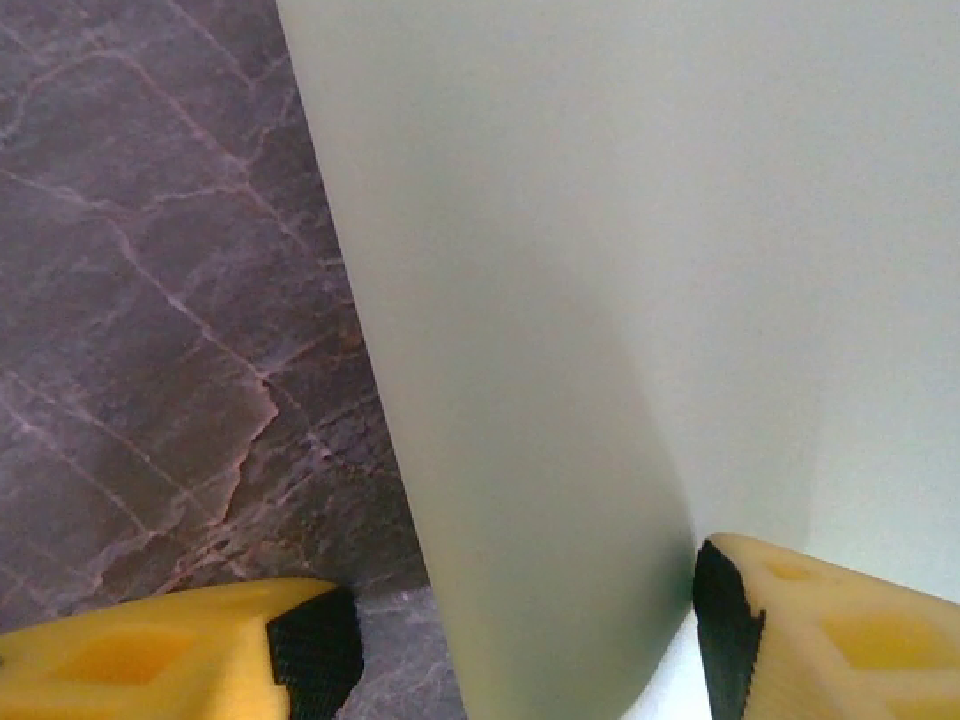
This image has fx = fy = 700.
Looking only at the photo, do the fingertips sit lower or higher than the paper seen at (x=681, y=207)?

lower

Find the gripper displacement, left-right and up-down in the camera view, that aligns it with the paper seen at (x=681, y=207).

2.1 centimetres right / 4.8 centimetres up

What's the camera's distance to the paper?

8.2 centimetres

